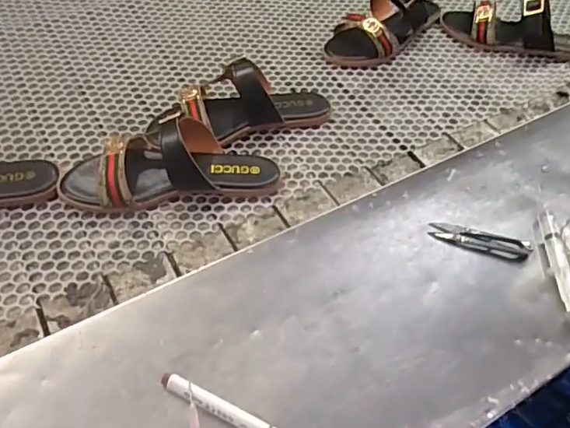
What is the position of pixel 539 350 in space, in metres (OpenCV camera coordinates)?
(0.229, 0.123, 0.456)

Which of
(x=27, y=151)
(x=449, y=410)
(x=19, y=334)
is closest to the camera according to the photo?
(x=449, y=410)

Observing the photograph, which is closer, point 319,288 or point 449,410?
point 449,410

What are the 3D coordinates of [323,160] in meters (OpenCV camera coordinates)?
(0.047, -0.066, 0.627)

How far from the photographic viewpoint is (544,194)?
57.3 cm

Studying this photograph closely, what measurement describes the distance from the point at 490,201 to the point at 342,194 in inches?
6.47

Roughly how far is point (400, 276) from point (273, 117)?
0.257 metres

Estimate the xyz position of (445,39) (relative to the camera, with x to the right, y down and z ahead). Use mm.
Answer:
(256, -279, 808)

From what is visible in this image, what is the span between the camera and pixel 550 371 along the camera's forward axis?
438 millimetres

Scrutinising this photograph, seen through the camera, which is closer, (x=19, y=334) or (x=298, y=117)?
(x=19, y=334)

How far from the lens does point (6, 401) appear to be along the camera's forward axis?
0.402 meters

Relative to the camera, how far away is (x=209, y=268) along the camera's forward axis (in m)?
0.478

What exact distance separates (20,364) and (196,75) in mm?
452

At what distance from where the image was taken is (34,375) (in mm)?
415

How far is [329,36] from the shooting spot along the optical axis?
801 mm

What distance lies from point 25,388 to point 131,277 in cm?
14.0

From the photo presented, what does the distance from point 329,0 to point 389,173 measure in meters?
0.405

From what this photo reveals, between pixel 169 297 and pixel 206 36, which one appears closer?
pixel 169 297

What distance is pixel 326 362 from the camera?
0.442 metres

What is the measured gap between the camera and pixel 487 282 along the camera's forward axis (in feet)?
1.628

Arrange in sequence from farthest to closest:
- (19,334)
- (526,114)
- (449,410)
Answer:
(526,114)
(19,334)
(449,410)

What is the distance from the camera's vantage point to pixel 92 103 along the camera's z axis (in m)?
0.664

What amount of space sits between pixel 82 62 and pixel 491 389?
655mm
